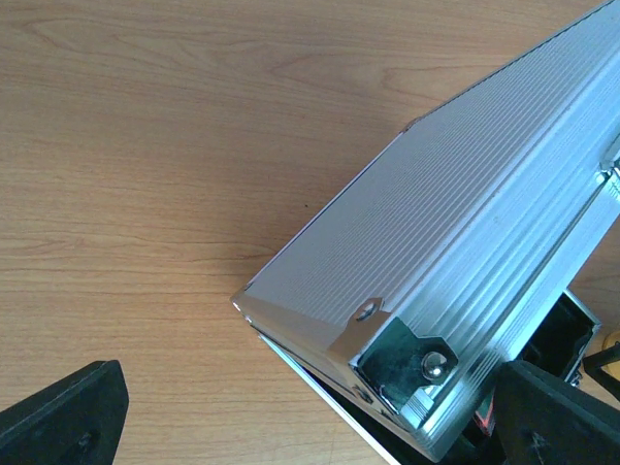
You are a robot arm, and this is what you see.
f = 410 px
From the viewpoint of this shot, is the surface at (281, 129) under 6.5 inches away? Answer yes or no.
no
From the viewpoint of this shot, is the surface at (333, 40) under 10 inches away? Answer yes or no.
no
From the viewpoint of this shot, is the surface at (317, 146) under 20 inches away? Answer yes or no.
yes
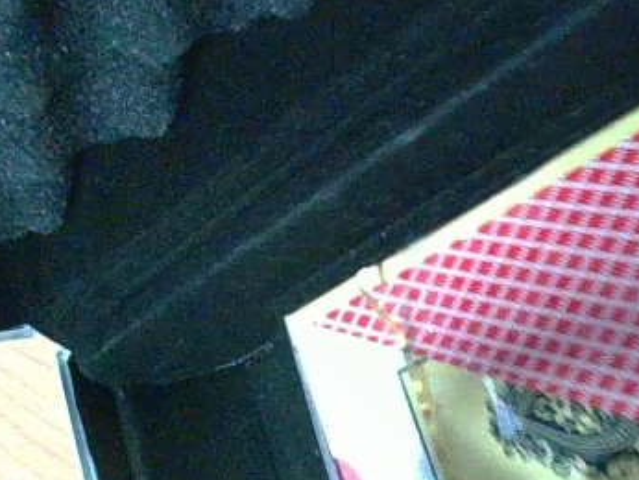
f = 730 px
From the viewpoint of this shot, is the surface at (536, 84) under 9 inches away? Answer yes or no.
yes
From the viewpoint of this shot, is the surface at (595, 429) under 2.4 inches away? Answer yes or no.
no
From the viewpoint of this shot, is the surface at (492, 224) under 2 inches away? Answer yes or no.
no
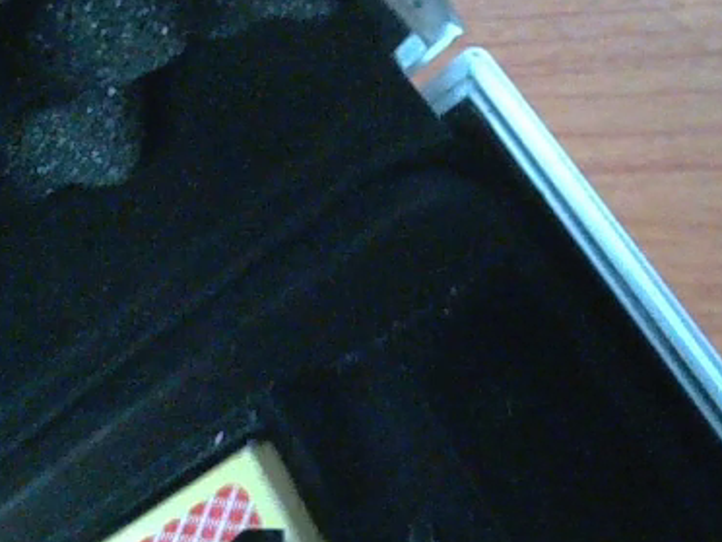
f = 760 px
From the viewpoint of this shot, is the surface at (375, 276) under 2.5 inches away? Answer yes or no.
no
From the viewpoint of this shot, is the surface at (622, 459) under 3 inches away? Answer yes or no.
no
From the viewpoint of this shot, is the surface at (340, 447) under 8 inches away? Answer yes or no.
yes
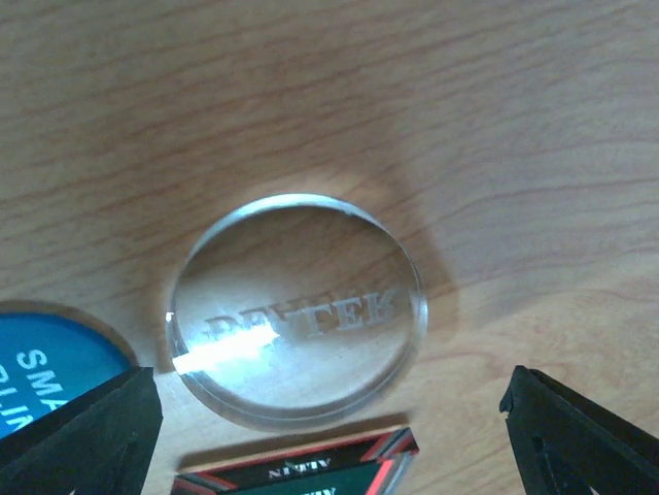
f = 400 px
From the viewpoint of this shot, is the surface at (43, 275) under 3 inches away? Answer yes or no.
no
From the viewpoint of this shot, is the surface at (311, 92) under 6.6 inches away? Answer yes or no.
yes
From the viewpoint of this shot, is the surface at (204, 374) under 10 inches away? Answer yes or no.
yes
